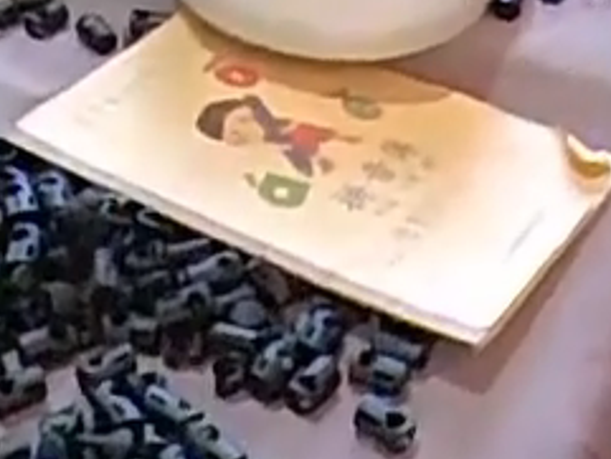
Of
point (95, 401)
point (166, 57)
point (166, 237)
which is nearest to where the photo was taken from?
point (95, 401)

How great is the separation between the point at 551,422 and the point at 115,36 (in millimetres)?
277

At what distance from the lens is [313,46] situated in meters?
0.62

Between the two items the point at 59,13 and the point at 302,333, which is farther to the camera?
the point at 59,13

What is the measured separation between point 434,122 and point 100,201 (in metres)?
0.15

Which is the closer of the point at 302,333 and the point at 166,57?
the point at 302,333

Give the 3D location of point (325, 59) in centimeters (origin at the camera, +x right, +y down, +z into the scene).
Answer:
(0.9, -7.4, 61.9)

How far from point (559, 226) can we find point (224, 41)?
0.17 meters

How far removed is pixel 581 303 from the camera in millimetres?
528

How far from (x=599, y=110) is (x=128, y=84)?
0.663ft

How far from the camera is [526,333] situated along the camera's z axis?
1.689ft

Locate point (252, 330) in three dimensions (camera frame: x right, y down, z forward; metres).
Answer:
(-0.018, 0.035, 0.494)

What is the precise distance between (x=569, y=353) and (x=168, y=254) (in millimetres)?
148

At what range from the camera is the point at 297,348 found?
19.49 inches

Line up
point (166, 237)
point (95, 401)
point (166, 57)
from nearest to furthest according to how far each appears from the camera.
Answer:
point (95, 401), point (166, 237), point (166, 57)

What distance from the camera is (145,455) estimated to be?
444mm

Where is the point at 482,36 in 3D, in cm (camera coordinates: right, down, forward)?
(8.0, -8.7, 64.4)

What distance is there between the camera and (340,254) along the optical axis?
1.724 feet

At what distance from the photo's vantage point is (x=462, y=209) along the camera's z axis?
0.55m

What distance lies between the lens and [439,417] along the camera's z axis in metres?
0.48

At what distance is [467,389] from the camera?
1.625 ft

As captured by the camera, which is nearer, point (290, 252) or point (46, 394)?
point (46, 394)

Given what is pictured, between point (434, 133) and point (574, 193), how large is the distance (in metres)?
0.07
